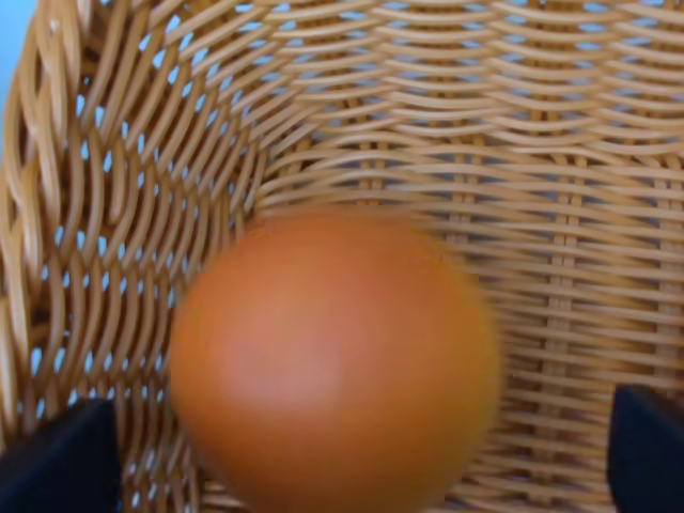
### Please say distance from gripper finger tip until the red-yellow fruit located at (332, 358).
Looks like 0.5 in.

